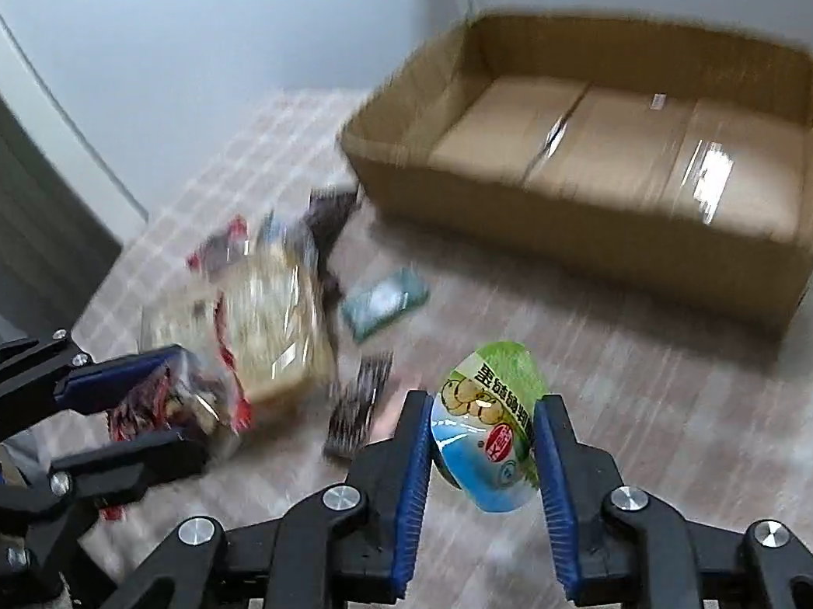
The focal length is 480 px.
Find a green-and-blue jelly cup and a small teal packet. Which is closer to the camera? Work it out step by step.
Green-and-blue jelly cup: pixel (491, 425), depth ≈ 10.5 cm
Small teal packet: pixel (386, 301), depth ≈ 25.3 cm
Depths: 10.5 < 25.3
Closer to the camera: green-and-blue jelly cup
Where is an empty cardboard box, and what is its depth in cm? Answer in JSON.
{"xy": [600, 168], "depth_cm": 27.1}
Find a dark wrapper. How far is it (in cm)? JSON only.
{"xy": [359, 405], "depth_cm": 21.9}
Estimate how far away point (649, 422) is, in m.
0.181
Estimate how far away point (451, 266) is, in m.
0.260
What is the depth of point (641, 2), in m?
0.581
